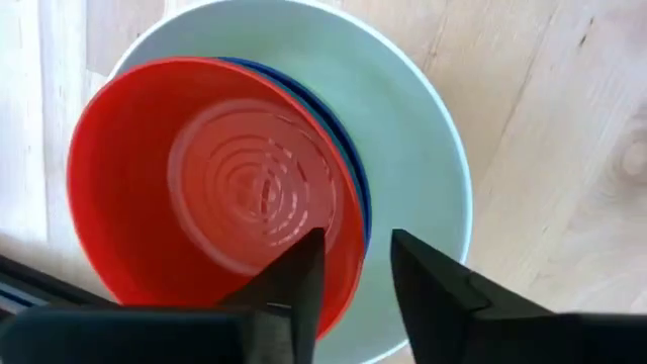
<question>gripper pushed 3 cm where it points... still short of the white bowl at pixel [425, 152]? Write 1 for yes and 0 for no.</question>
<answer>1</answer>
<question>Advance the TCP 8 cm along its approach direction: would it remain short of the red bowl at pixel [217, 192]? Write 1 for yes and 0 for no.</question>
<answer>0</answer>
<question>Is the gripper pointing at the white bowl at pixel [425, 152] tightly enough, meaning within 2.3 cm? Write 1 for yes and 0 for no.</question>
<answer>0</answer>
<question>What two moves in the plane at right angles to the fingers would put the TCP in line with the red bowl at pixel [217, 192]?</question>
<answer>left: 5.8 cm, then up: 0.3 cm</answer>
